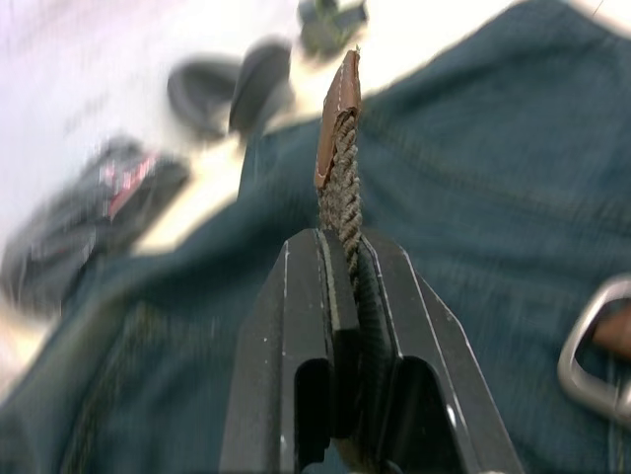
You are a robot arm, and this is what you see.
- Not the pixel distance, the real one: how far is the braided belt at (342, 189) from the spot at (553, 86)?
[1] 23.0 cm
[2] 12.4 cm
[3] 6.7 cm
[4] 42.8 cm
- [1] 23.0 cm
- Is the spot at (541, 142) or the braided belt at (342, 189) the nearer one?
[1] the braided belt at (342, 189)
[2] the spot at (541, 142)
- [1] the braided belt at (342, 189)
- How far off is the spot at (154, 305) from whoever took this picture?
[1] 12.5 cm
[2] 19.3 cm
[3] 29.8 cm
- [2] 19.3 cm
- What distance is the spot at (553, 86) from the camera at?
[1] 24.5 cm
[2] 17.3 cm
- [1] 24.5 cm
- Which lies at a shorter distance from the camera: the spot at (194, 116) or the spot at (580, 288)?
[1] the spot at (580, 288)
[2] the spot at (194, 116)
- [1] the spot at (580, 288)
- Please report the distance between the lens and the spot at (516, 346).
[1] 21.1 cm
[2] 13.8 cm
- [2] 13.8 cm
